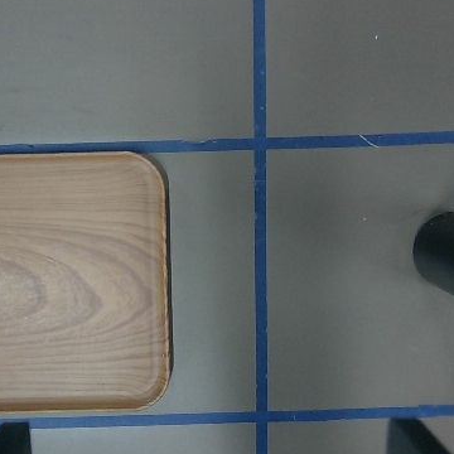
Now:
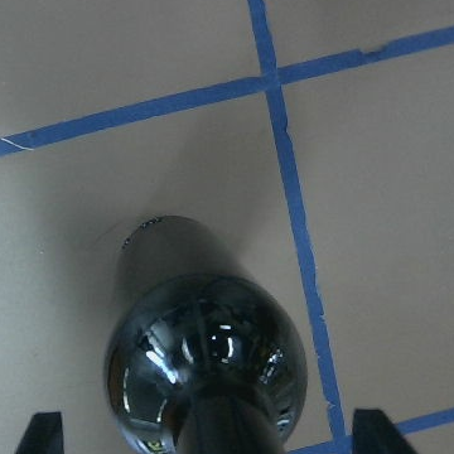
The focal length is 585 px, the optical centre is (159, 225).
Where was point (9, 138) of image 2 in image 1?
[365, 136]
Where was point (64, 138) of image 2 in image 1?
[401, 144]
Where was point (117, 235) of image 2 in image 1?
[417, 218]
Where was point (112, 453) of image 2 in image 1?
[369, 375]
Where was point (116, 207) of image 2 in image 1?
[422, 199]
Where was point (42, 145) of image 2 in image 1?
[385, 146]
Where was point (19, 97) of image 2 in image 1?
[379, 111]
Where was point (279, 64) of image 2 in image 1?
out of view
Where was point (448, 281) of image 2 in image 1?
out of view
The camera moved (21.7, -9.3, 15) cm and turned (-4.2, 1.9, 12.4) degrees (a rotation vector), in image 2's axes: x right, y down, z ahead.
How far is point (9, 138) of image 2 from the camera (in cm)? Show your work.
Same point in image 1: (365, 136)
Lens distortion: small
With the camera's turn undone = (365, 136) rotated by (4.2, -1.9, -12.4) degrees = (318, 52)
Shift in x = 318 - 9 = 309 px
Pixels from centre = 318 - 159 = 159 px
Depth = (focal length · move right - pixels from centre · move ahead) / shift = (585 · 21.7 - 159 · 15) / 309 = (12694.5 - 2385) / 309 = 10309.5 / 309 = 33.4 cm
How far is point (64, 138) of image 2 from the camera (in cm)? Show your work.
Same point in image 1: (401, 144)
Lens distortion: small
With the camera's turn undone = (401, 144) rotated by (4.2, -1.9, -12.4) degrees = (355, 53)
Shift in x = 355 - 64 = 291 px
Pixels from centre = 355 - 159 = 196 px
Depth = (focal length · move right - pixels from centre · move ahead) / shift = (585 · 21.7 - 196 · 15) / 291 = (12694.5 - 2940) / 291 = 9754.5 / 291 = 33.5 cm
